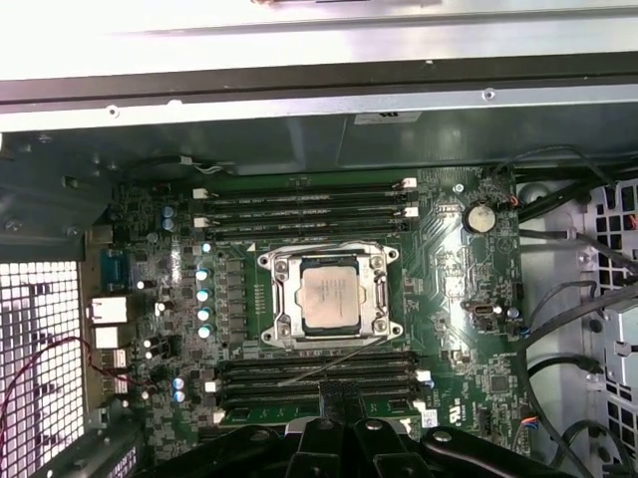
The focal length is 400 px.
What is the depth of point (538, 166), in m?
0.306
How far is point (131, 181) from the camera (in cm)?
27.6
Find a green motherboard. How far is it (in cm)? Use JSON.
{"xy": [459, 270], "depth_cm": 29.2}
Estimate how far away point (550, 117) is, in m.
0.170
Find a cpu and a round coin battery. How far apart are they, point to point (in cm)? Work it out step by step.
Cpu: pixel (328, 297), depth: about 28.3 cm
Round coin battery: pixel (480, 215), depth: about 28.7 cm
Offset across the image: about 12.6 cm
Depth offset = 28.7 - 28.3 = 0.4 cm
Distance = sqrt(offset across the image^2 + depth offset^2) = sqrt(12.6^2 + 0.4^2) = 12.6 cm
